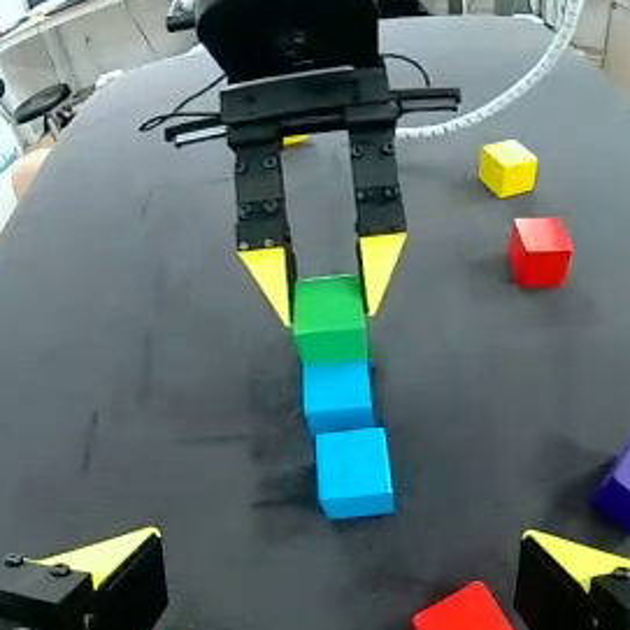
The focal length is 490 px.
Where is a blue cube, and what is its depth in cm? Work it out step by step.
Location: (354, 482)
Edges: (349, 430), (358, 516)
Apparent size = √((358 − 349)² + (516 − 430)²) = 86 px
True size ≈ 3.7 cm
Distance from the camera = focal length × true size / apparent size = 490 × 3.7 / 86 = 21.1 cm
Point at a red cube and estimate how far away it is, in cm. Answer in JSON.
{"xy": [463, 628], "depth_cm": 15.6}
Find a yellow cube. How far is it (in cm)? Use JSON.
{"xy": [510, 168], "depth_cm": 30.8}
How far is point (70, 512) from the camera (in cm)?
23.0
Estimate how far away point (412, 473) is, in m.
0.226
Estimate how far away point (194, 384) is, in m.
0.269
